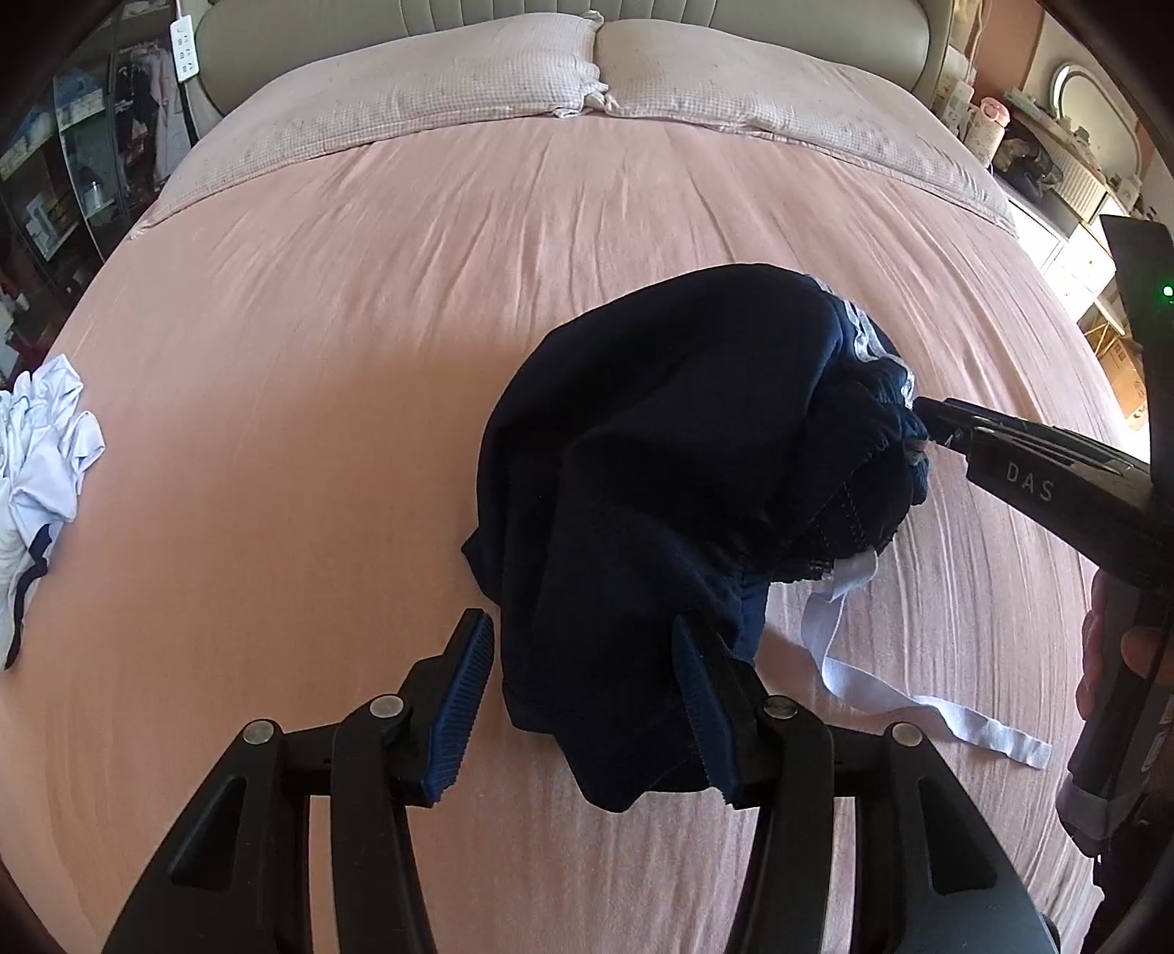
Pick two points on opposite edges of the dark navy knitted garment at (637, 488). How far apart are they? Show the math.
Physical size: about 10.6 cm
Edge pixels: (506, 389), (767, 588)
Size in the image = sqrt((767 - 506)^2 + (588 - 389)^2) = 328 px
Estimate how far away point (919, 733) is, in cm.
5.9
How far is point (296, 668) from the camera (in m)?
0.149
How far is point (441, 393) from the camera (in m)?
0.200
